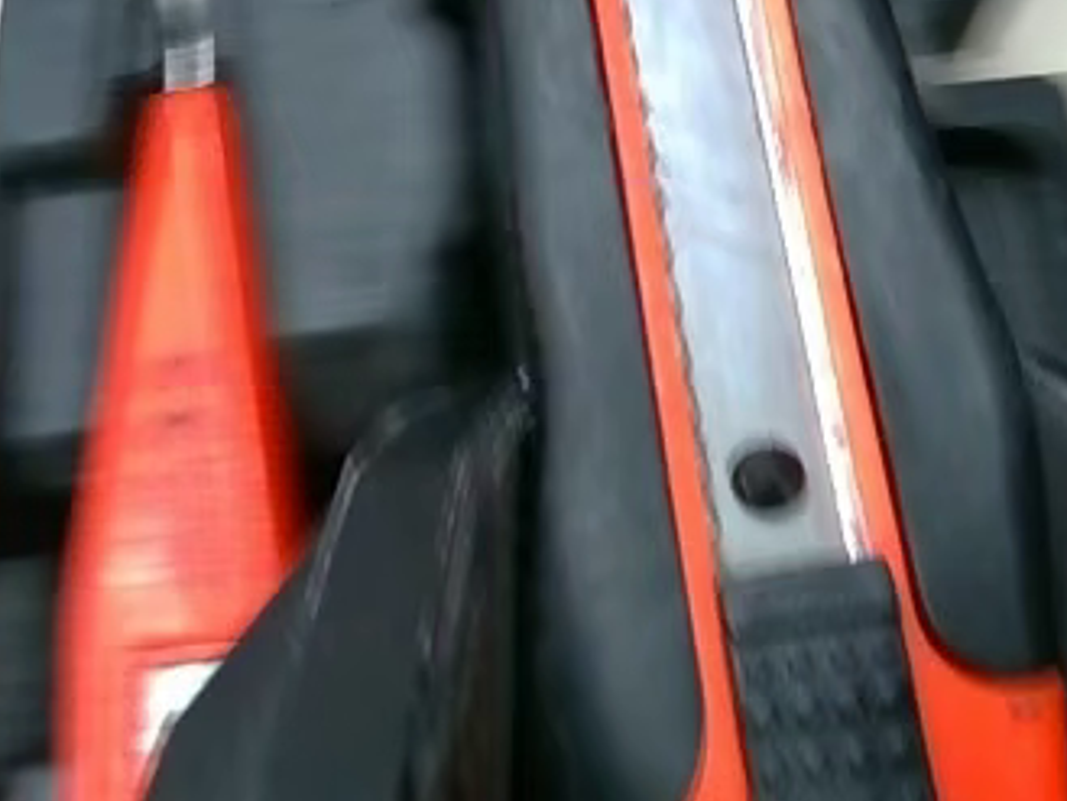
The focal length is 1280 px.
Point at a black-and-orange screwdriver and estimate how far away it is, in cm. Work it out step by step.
Pixel: (186, 530)
Edge pixels: (89, 446), (297, 477)
Apparent size = √((297 − 89)² + (477 − 446)²) = 210 px
Actual size ≈ 1.5 cm
Depth = focal length × actual size / apparent size = 1280 × 1.5 / 210 = 9.1 cm
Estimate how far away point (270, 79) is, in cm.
10.2
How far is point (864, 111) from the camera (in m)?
0.098
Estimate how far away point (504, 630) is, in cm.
7.6
